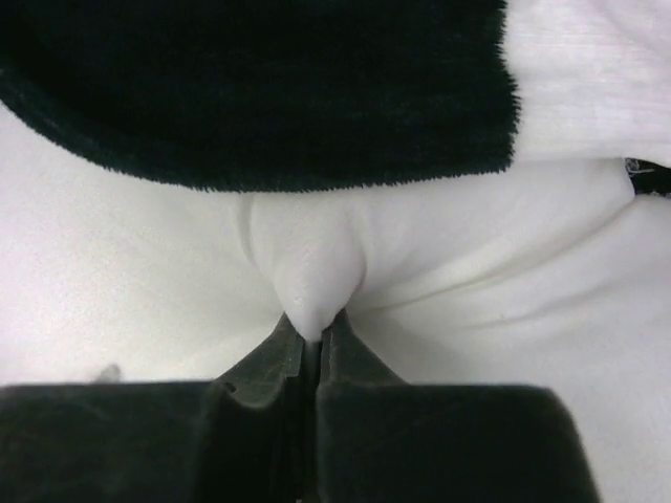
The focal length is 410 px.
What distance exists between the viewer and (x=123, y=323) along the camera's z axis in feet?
0.501

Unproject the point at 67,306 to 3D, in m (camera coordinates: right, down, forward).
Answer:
(-0.103, 0.020, 0.154)

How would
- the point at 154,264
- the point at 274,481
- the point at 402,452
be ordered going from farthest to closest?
1. the point at 154,264
2. the point at 274,481
3. the point at 402,452

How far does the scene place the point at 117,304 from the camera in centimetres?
15.3

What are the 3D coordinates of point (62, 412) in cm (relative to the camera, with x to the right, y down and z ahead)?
(-2.1, 1.2, 3.1)

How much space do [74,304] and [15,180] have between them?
5.5cm

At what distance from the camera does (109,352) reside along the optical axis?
5.98 inches

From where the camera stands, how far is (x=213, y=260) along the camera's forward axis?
15.3 cm

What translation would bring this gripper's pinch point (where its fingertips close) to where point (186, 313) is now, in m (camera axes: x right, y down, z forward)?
(-0.051, 0.003, 0.004)

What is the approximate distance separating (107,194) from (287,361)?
0.114 m

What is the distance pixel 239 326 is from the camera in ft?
0.512

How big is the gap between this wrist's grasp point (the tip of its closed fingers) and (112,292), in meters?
0.080

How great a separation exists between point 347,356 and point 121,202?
0.116 m

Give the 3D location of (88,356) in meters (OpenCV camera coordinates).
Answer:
(-0.093, 0.038, 0.152)

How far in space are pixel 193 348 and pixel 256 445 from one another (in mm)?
115

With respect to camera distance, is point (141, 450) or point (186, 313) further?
point (186, 313)

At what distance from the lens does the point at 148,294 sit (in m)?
0.153

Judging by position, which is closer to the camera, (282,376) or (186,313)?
(282,376)

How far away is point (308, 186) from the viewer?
14.6 cm

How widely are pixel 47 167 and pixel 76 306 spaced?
0.056 metres

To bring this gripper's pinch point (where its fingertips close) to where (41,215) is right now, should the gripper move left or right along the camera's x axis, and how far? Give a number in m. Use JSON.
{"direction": "left", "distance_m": 0.109}

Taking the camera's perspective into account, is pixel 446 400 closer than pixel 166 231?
Yes

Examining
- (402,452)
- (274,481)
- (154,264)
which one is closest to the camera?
(402,452)

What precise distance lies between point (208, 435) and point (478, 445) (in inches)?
0.85

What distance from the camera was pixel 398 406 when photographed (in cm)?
3.1

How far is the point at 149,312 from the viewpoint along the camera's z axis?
0.153 meters
